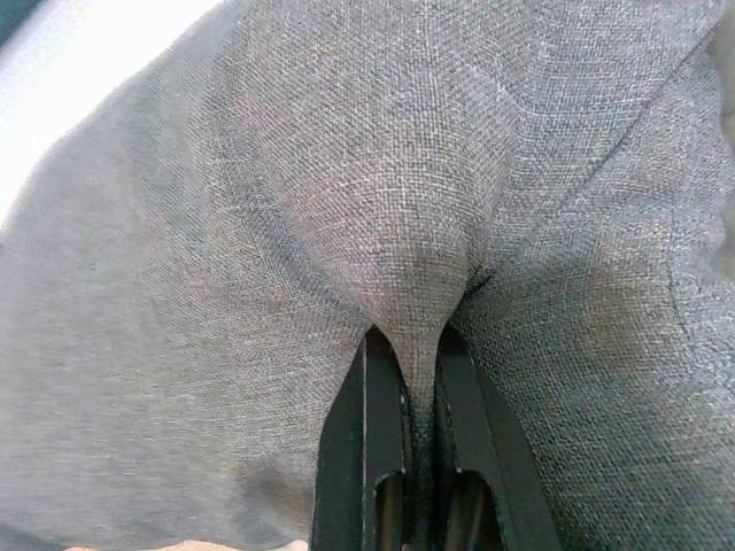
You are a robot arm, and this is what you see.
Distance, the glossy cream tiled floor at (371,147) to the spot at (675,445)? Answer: I don't see the glossy cream tiled floor anywhere in the frame.
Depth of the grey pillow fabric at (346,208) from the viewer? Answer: 8.1 centimeters
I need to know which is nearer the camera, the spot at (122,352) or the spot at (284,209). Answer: The spot at (284,209)
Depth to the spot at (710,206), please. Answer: 9.5 centimeters
